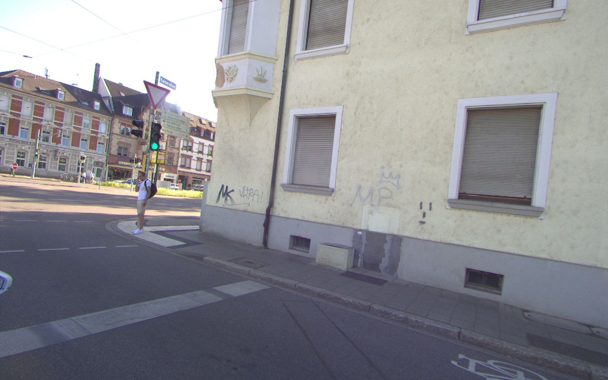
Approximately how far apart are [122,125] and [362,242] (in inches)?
2393

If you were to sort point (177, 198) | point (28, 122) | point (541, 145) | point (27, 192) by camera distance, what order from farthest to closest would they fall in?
point (28, 122) → point (177, 198) → point (27, 192) → point (541, 145)

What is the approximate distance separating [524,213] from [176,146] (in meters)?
67.8

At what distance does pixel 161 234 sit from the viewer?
358 inches

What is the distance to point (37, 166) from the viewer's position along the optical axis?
4567cm

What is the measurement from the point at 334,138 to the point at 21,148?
55047 millimetres

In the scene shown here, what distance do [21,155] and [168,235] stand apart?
168 ft

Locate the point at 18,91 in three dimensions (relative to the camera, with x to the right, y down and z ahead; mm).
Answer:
(-39264, -14015, 42710)

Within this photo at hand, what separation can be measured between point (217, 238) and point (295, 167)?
311 centimetres

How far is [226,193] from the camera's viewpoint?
925 centimetres

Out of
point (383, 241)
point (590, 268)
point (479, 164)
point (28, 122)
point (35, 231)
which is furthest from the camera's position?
point (28, 122)

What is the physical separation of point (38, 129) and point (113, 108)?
11768mm

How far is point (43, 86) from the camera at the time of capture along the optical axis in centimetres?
4782

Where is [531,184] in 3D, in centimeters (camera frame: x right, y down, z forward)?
(406, -24, 560)

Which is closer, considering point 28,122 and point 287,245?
point 287,245

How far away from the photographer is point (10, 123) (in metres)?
42.9

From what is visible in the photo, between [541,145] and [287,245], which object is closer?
[541,145]

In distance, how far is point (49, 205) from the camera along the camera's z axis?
12.4 metres

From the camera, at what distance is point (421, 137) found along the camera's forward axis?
21.2ft

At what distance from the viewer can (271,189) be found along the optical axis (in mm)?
8298

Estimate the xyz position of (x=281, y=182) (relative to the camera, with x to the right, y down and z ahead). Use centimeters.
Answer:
(-62, -41, 825)

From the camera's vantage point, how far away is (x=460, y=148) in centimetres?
607
